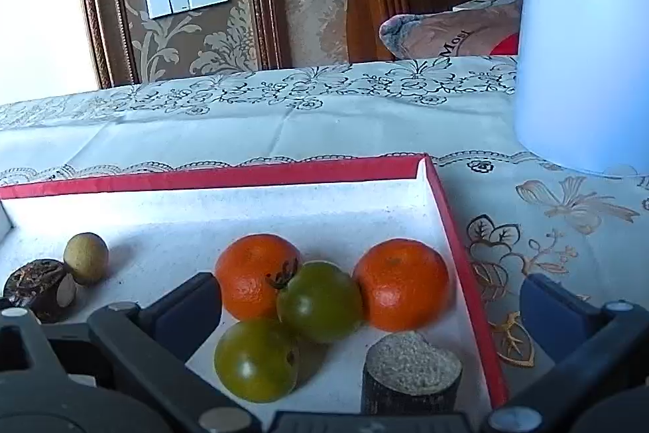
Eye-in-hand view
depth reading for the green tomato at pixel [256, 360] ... 16.7cm.
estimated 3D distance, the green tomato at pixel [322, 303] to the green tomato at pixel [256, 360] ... 3.4cm.
